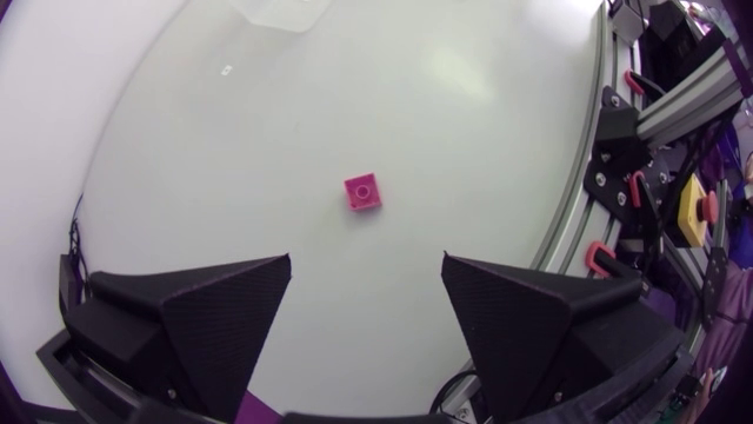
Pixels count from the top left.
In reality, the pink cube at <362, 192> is 0.030 m wide.
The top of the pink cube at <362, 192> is 0.024 m above the table.
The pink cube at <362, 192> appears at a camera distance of 0.271 m.
